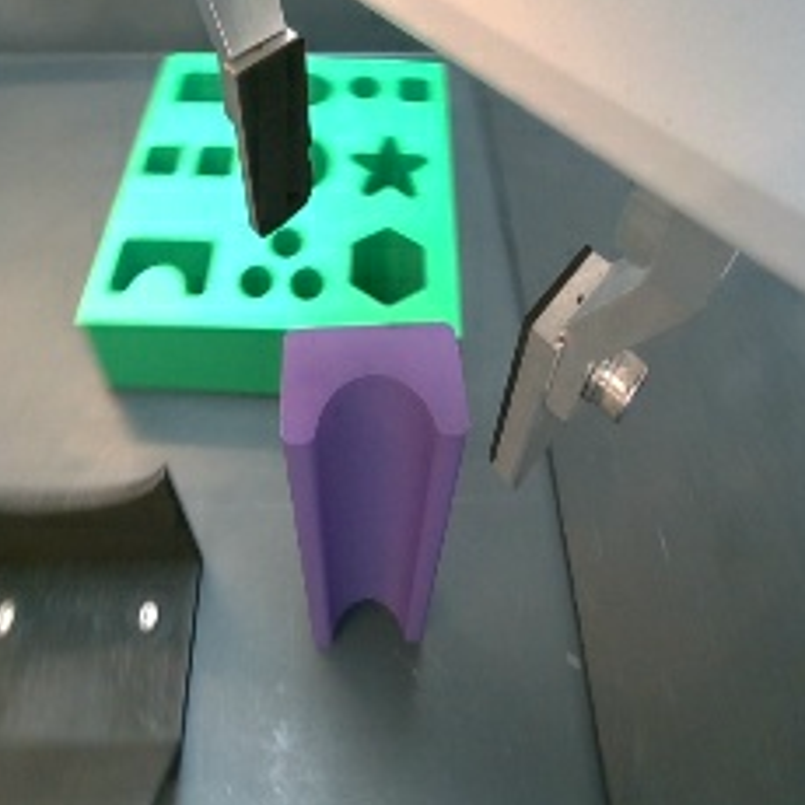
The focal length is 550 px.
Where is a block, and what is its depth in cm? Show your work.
Position in the image: (180, 292)
Edge pixels: (108, 221), (451, 229)
Span in pixels = √((451 - 108)² + (229 - 221)²) = 343 px
True span ≈ 22.7 cm
Distance = focal length · true span / span in pixels = 550 · 22.7 / 343 = 36.4 cm
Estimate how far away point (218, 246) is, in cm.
35.0
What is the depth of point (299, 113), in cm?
14.5
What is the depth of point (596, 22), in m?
0.068
